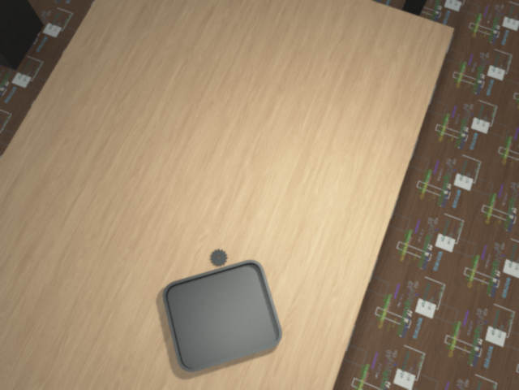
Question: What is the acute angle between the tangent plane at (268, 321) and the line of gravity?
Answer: 90°

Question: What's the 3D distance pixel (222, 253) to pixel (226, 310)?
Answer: 12.7 centimeters

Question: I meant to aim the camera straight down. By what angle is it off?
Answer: 17°

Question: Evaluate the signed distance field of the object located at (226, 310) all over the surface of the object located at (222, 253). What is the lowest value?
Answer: 0.7 centimeters

